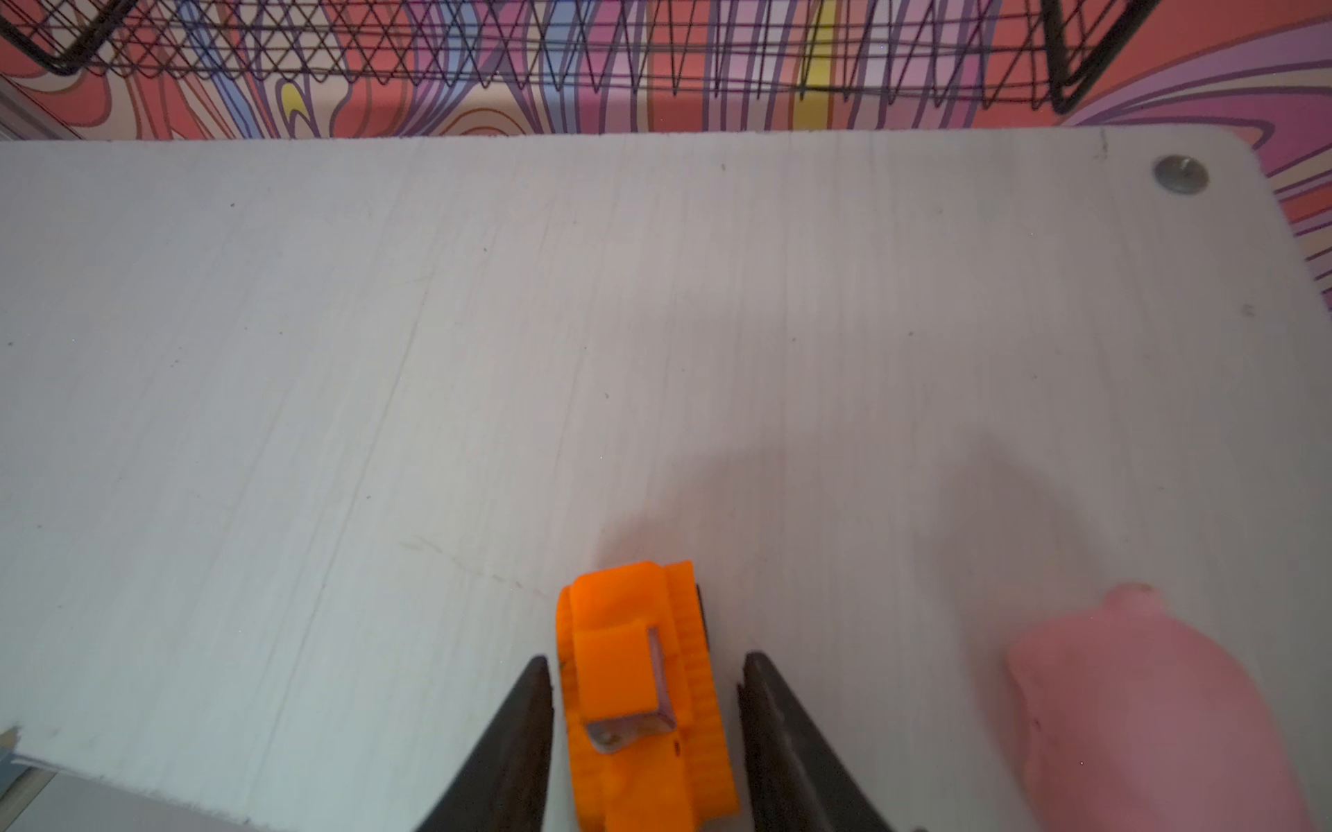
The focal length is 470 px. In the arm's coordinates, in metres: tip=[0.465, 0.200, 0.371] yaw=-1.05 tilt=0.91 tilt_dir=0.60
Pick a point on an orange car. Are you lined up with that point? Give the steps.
Orange car: pixel (642, 691)
Spot straight below the gripper: (645, 680)
Gap right in the image ~ 0.002 m
Gap up in the image ~ 0.000 m
Image right, in the arm's axes = (cos(yaw), sin(yaw)) = (cos(-1.05), sin(-1.05)) = (0.498, -0.867)
Image up, in the arm's axes = (-sin(yaw), cos(yaw)) = (0.867, 0.498)
Move = gap right * image right + gap up * image up = 0.002 * (0.498, -0.867) + 0.000 * (0.867, 0.498) = (0.001, -0.002) m
New position = tip + move = (0.465, 0.200) + (0.001, -0.002) = (0.466, 0.198) m
Length of the move = sqrt(0.001**2 + (-0.002)**2) = 0.002 m
Lined up (within 0.02 m)? 0.002 < 0.02, so yes
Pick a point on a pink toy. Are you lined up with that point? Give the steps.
Pink toy: pixel (1154, 707)
Spot straight below the gripper: (645, 680)
Gap right in the image ~ 0.078 m
Gap up in the image ~ -0.001 m
Image right, in the arm's axes = (cos(yaw), sin(yaw)) = (cos(-1.05), sin(-1.05)) = (0.498, -0.867)
Image up, in the arm's axes = (-sin(yaw), cos(yaw)) = (0.867, 0.498)
Move = gap right * image right + gap up * image up = 0.078 * (0.498, -0.867) + (-0.001) * (0.867, 0.498) = (0.038, -0.068) m
New position = tip + move = (0.465, 0.200) + (0.038, -0.068) = (0.503, 0.132) m
Length of the move = sqrt(0.038**2 + (-0.068)**2) = 0.078 m
Lined up (within 0.02 m)? 0.078 >= 0.02, so no
